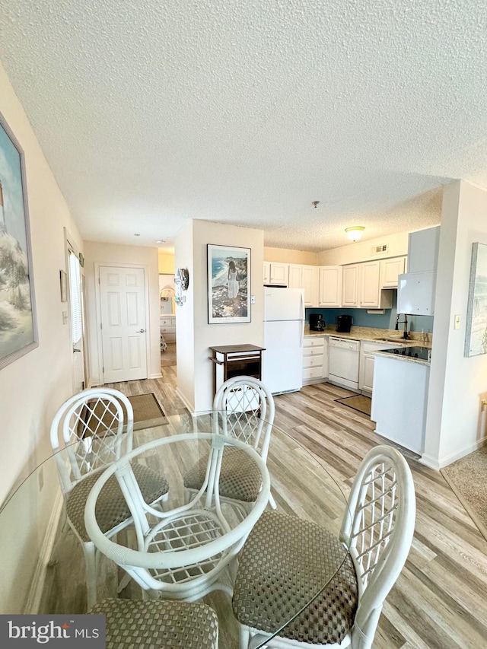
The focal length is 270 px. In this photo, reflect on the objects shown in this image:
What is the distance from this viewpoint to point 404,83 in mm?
1168

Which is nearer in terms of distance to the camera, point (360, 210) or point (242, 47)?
point (242, 47)

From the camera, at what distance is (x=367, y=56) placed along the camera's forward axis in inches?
40.9

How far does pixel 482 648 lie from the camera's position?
3.65ft

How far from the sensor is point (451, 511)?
185 centimetres

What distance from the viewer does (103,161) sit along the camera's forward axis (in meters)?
1.86

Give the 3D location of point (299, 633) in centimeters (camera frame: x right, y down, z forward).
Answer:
(17, 93, 81)

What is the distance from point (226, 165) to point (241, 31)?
98 cm

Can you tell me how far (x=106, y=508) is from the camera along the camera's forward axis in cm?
128

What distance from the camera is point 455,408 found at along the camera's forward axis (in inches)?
93.0

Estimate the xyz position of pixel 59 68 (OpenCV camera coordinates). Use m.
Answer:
(-0.76, -1.06, 1.10)

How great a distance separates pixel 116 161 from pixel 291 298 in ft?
9.23

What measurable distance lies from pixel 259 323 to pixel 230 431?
1701 mm

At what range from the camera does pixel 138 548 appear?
1163 millimetres

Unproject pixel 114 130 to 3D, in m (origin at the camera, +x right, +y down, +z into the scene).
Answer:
(-0.73, -1.10, 1.51)

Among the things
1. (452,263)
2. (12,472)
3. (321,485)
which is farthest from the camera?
(452,263)

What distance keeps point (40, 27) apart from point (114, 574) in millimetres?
2283

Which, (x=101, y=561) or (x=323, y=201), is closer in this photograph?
(x=101, y=561)

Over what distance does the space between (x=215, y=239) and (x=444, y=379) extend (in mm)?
2758

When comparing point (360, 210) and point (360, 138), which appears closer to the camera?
point (360, 138)

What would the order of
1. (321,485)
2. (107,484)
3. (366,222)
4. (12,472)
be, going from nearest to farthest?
(12,472) → (107,484) → (321,485) → (366,222)

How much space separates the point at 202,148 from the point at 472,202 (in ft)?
7.32

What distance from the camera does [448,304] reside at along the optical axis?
2.22 meters
